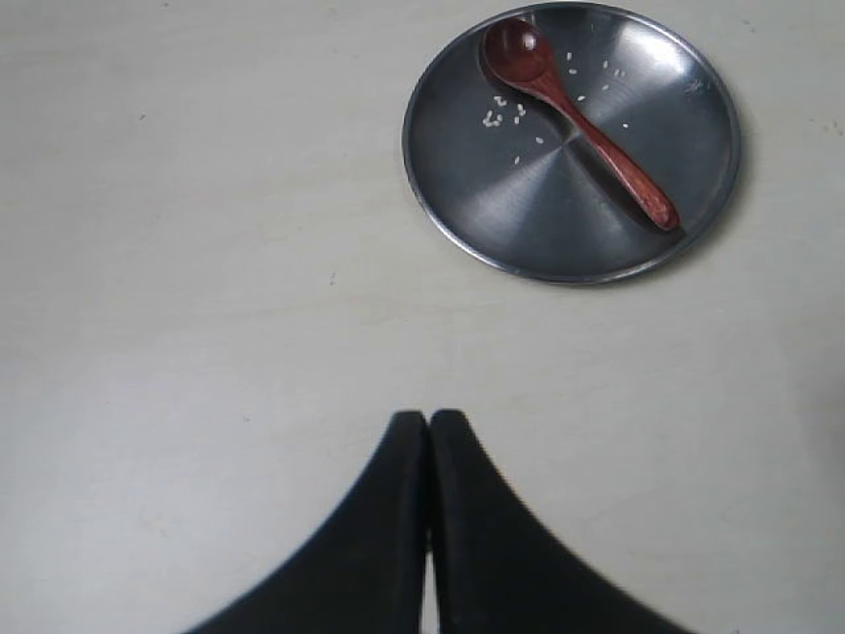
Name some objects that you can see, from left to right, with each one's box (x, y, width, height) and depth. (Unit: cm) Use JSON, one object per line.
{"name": "dark metal plate", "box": [403, 3, 338, 281], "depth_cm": 40.7}
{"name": "red wooden spoon", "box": [482, 18, 198, 213], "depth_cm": 43.1}

